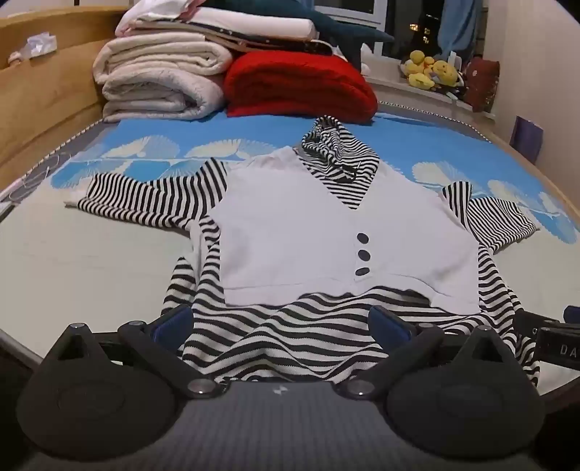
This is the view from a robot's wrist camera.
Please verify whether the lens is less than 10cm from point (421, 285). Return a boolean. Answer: False
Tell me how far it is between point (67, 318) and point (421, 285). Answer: Estimated: 51.2cm.
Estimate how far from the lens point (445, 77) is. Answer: About 121.0cm from the camera.
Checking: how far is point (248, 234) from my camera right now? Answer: It's roughly 42.5cm from the lens.
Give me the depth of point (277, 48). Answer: Somewhere near 86.2cm.
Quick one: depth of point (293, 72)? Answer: I'd say 82.2cm.
